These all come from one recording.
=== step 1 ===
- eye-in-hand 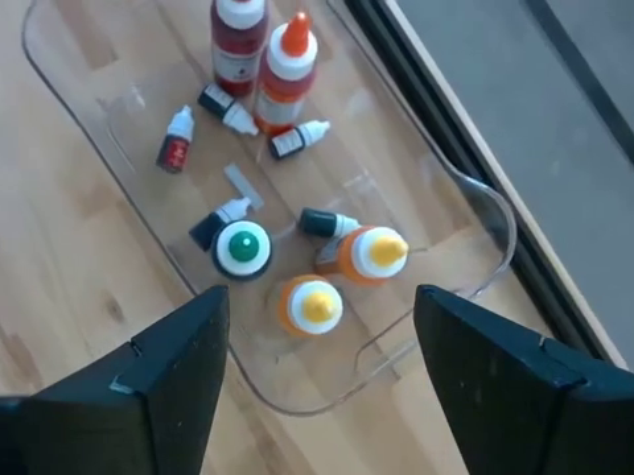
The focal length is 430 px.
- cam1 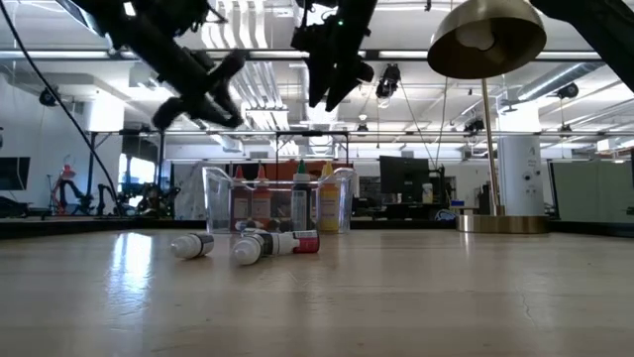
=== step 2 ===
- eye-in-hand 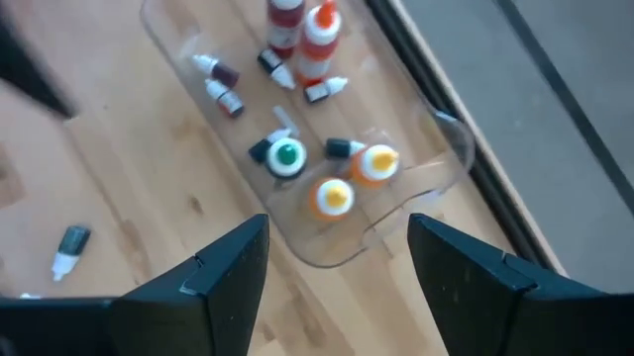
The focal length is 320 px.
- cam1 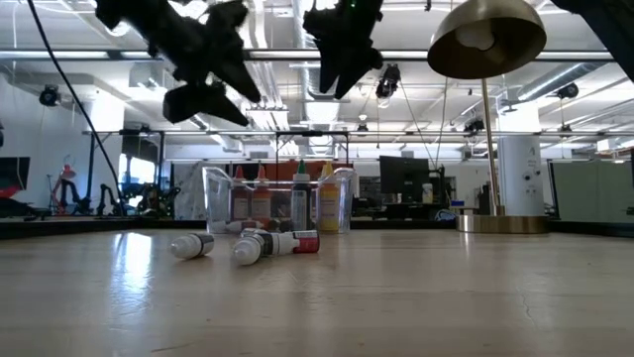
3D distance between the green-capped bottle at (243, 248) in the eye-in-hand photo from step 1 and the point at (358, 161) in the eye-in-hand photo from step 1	16.2 centimeters.
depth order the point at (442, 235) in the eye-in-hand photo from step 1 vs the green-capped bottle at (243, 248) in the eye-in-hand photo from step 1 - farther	The point at (442, 235) in the eye-in-hand photo from step 1.
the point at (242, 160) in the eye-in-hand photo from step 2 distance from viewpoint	33.6 centimeters.
